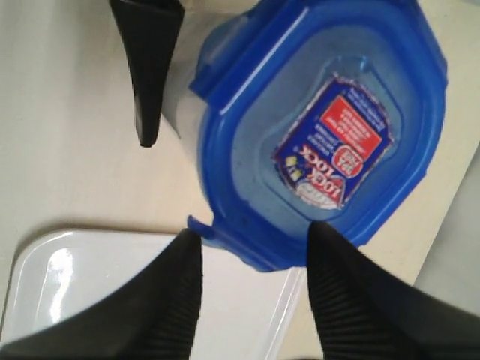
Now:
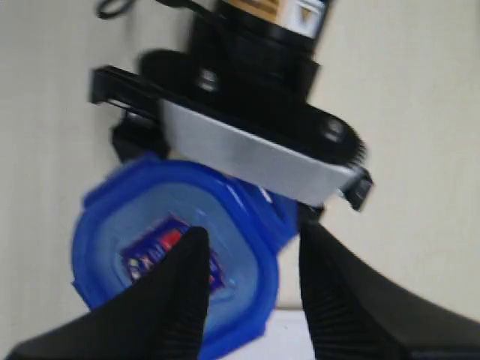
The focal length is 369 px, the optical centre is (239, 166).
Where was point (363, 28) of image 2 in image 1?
out of view
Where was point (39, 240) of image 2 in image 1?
out of view
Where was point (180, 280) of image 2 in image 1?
on the gripper
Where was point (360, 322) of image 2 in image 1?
on the gripper
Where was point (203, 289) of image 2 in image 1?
on the gripper
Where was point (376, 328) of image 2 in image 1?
on the gripper
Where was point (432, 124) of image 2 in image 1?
hidden
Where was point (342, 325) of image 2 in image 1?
on the gripper
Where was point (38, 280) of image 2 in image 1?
out of view
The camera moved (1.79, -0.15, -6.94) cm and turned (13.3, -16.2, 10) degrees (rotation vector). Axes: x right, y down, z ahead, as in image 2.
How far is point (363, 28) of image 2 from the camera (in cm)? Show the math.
Same point in image 1: out of view, so can't triangulate
Depth ≈ 36.6 cm
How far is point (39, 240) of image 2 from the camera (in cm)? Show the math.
Same point in image 1: out of view, so can't triangulate
Depth ≈ 30.5 cm
